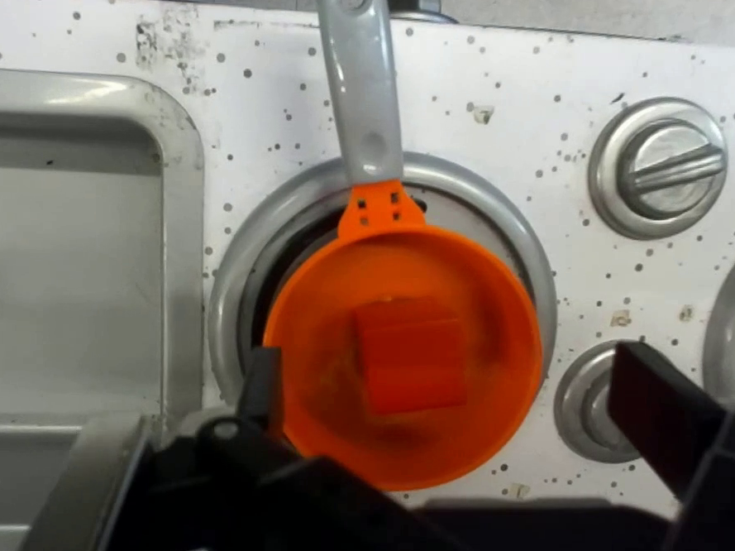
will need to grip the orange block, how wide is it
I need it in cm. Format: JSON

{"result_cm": 3.4}

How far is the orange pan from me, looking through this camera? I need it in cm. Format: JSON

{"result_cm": 20.6}

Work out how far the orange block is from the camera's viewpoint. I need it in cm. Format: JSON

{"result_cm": 19.0}

